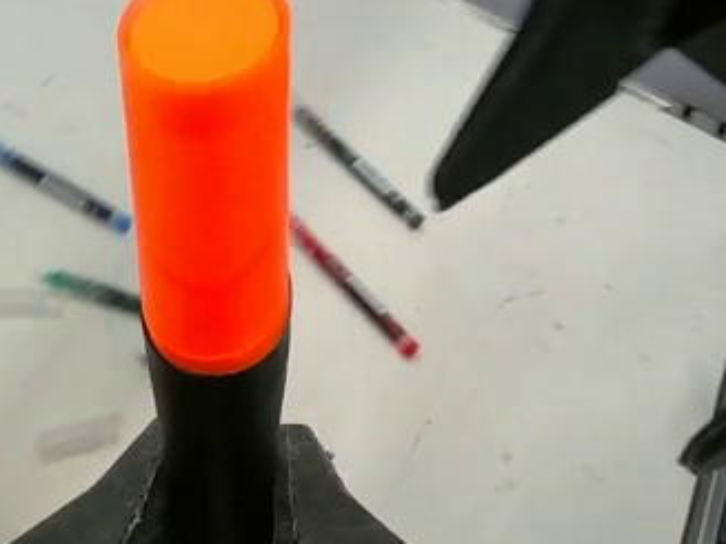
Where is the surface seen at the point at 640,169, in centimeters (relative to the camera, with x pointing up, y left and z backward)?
(7.1, -19.5, -64.9)

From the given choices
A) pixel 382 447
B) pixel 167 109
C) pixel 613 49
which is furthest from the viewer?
pixel 382 447

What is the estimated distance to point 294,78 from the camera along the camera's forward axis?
1.992 ft

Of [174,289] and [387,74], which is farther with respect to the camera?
[387,74]

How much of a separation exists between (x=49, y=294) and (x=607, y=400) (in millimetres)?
331

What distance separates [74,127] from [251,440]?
47.2cm

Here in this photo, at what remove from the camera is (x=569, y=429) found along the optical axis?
1.690 feet

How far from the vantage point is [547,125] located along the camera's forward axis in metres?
0.23

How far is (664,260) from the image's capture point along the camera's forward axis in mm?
608

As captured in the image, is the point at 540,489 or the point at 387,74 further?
the point at 387,74

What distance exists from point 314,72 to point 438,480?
298 mm

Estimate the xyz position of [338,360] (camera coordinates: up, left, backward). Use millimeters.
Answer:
(-51, 14, -497)

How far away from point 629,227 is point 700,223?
0.06 m

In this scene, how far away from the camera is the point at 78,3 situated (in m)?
0.59

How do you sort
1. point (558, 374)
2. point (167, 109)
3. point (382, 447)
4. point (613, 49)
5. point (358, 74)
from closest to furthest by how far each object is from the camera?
point (167, 109) < point (613, 49) < point (382, 447) < point (558, 374) < point (358, 74)

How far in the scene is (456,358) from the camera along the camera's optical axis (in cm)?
52.0

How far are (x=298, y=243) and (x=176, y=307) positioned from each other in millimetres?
445

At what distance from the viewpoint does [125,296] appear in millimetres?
475

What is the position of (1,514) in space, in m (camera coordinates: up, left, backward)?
(-0.117, 0.175, -0.399)

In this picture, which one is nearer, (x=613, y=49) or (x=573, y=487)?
(x=613, y=49)

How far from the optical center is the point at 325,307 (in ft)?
1.69

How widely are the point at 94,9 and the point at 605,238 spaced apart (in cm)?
37.8

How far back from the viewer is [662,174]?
2.142ft
